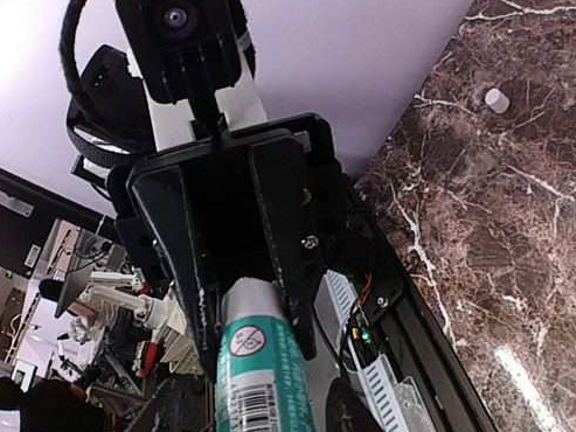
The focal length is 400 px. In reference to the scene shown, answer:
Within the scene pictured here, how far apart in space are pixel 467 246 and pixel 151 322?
1108 millimetres

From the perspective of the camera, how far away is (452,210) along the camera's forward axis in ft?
1.524

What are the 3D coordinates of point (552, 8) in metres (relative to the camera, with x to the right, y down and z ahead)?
(0.351, -0.259, 0.395)

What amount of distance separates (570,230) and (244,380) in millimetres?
355

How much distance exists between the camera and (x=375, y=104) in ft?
2.156

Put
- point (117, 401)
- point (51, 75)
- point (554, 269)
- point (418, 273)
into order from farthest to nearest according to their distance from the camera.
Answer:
1. point (117, 401)
2. point (51, 75)
3. point (418, 273)
4. point (554, 269)

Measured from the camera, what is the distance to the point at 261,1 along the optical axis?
545 millimetres

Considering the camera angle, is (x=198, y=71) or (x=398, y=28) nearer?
(x=198, y=71)

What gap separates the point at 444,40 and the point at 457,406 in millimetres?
562

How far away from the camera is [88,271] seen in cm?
99.5

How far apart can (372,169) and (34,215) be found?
0.706 meters

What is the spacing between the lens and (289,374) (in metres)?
0.089

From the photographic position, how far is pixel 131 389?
3.218m

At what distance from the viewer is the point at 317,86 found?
628 mm

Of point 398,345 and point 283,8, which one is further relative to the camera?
point 283,8

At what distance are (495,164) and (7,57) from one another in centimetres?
73.9

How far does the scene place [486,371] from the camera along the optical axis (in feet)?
1.101

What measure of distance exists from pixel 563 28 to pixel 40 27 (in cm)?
74.8

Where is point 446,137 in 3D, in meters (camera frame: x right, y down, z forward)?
(0.222, -0.106, 0.519)

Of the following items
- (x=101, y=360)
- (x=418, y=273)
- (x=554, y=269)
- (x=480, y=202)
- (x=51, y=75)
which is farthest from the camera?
(x=101, y=360)

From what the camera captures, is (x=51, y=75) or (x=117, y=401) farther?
(x=117, y=401)

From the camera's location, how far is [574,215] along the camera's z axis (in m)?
0.313

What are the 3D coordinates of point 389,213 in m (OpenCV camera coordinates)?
(0.148, -0.003, 0.573)
